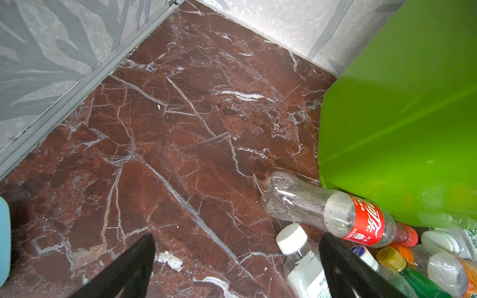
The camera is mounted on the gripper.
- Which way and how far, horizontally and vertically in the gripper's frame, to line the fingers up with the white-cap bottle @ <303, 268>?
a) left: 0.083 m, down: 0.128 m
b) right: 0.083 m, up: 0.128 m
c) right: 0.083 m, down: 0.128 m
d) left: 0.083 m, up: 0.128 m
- c
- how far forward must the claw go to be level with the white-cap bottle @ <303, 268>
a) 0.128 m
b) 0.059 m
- b
